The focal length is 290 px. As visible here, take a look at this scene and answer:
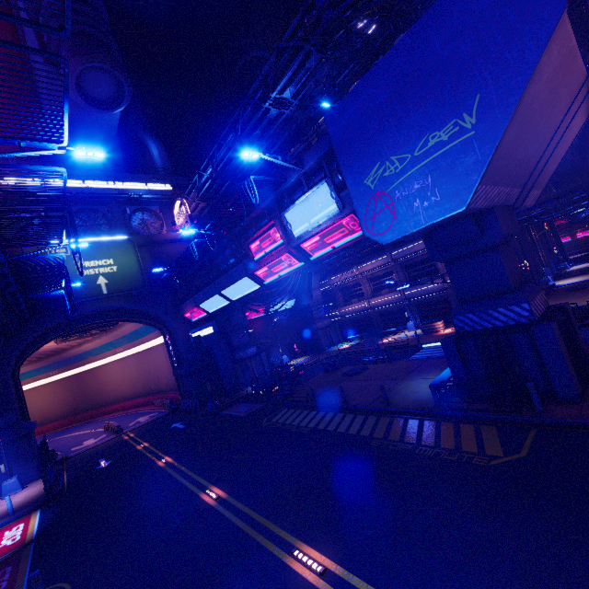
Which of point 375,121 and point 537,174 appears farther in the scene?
point 537,174

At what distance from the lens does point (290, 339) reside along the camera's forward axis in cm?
4084

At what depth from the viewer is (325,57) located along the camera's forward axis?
66.3 feet

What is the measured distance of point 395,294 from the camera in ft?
112

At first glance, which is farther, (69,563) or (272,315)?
(272,315)

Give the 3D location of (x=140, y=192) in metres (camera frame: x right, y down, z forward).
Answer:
(-17.22, -11.36, 32.91)

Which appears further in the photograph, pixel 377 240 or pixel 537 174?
pixel 537 174

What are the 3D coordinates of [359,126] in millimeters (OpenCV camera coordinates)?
(2542, -6581, 11539)

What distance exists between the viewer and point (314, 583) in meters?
6.77

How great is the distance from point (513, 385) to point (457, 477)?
5.00m

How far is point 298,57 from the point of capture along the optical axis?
744 inches

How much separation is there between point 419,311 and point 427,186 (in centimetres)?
2596

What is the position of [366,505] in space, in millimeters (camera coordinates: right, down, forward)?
(2135, 6242, 8703)

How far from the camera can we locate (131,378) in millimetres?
43812

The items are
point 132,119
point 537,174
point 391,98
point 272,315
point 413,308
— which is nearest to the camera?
point 391,98

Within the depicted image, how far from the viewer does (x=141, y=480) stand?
1596 centimetres

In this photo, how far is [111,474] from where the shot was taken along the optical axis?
18469 mm

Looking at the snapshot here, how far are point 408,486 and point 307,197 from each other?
39.2 feet

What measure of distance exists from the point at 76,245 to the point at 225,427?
14.8 metres

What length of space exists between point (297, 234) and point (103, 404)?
48005mm

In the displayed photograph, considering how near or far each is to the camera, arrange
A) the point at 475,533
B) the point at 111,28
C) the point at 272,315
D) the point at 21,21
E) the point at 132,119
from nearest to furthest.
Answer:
the point at 21,21, the point at 475,533, the point at 272,315, the point at 132,119, the point at 111,28

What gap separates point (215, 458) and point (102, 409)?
40.6 m

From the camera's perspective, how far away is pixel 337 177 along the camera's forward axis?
43.8ft
